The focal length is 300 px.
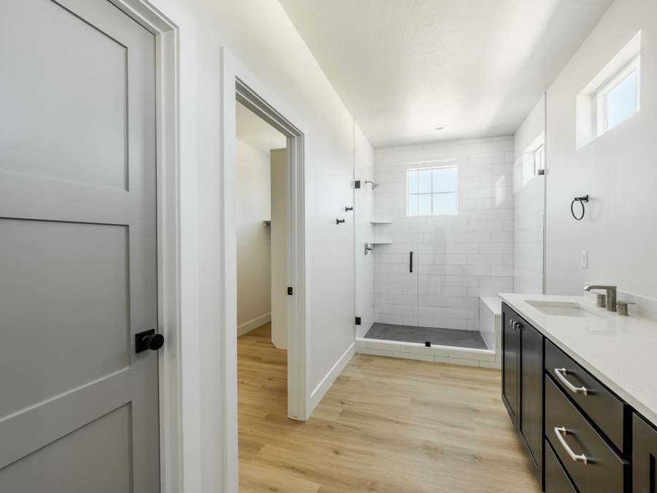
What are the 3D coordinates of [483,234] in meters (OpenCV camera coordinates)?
(1.78, -0.14, 3.42)

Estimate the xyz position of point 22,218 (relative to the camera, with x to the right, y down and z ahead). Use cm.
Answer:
(-70, -6, 73)

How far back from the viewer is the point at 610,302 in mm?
1563

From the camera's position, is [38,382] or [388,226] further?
[388,226]

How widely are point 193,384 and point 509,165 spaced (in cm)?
382

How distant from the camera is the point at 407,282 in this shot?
11.8ft

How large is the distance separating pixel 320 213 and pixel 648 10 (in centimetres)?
206

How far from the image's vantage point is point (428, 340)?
10.7ft

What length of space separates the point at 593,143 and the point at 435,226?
1724 millimetres

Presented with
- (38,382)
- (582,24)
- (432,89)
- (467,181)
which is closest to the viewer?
(38,382)

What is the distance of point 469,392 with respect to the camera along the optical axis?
2.49 meters

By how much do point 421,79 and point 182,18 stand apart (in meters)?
2.04

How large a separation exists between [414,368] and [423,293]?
89 cm

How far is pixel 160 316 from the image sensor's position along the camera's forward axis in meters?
1.06

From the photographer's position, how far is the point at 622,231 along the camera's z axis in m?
1.60

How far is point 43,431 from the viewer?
0.76 meters

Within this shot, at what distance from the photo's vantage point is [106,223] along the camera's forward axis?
0.89 m

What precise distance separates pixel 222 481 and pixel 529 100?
3661mm

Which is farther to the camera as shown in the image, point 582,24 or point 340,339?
point 340,339

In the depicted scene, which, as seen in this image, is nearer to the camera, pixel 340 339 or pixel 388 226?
pixel 340 339

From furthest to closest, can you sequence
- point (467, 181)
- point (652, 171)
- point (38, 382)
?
1. point (467, 181)
2. point (652, 171)
3. point (38, 382)

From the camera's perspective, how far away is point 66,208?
0.80 metres

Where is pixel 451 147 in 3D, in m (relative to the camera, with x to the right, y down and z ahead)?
(1.59, -1.27, 3.85)
